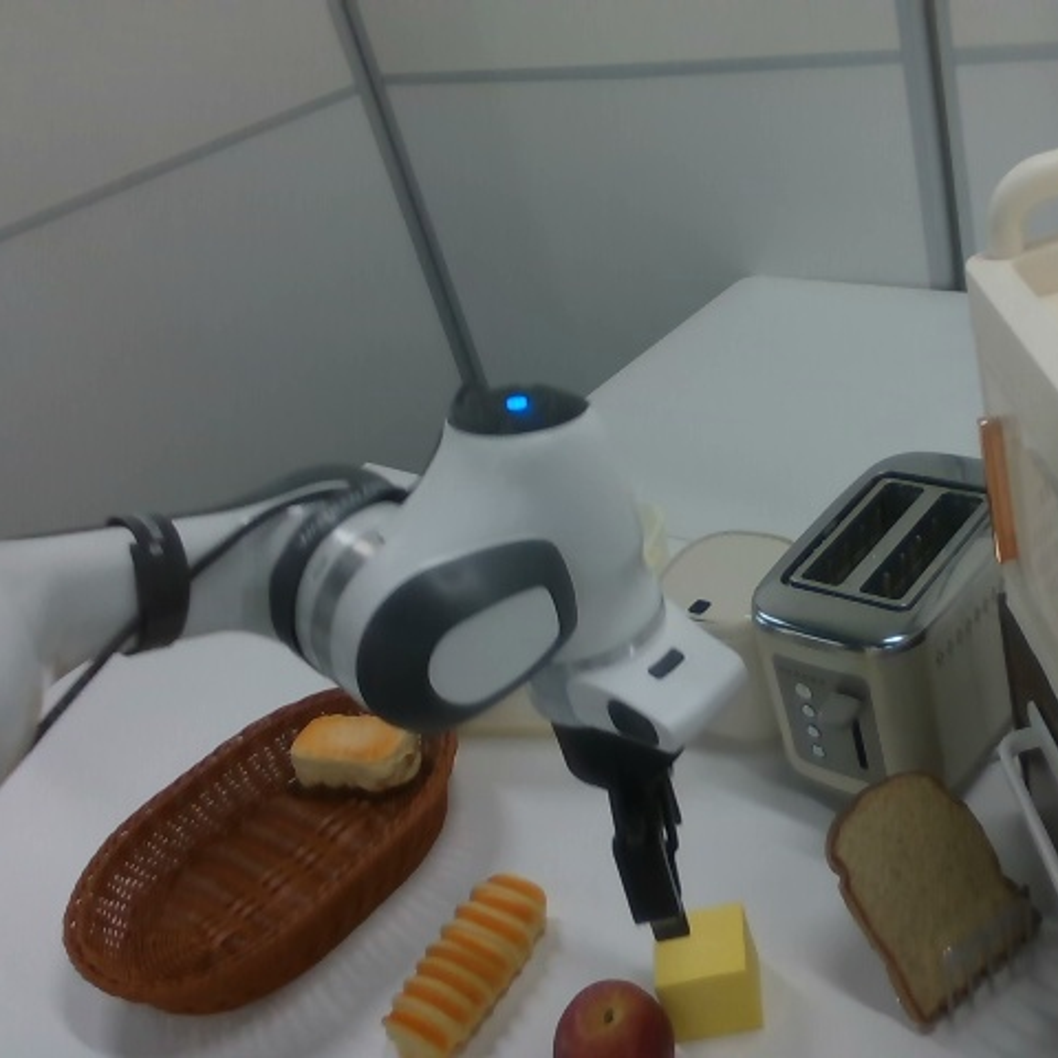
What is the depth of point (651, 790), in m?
0.762
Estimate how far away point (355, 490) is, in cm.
68.5
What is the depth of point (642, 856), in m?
0.737
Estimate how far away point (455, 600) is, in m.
0.608
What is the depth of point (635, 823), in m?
0.750
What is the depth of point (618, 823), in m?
0.780
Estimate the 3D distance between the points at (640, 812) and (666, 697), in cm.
10.8
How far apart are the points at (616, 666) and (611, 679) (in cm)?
0.8
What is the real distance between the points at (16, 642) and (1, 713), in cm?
2.9
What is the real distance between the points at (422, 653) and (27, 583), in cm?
16.4
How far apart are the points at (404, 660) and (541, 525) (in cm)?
9.1
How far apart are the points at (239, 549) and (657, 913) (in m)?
0.305
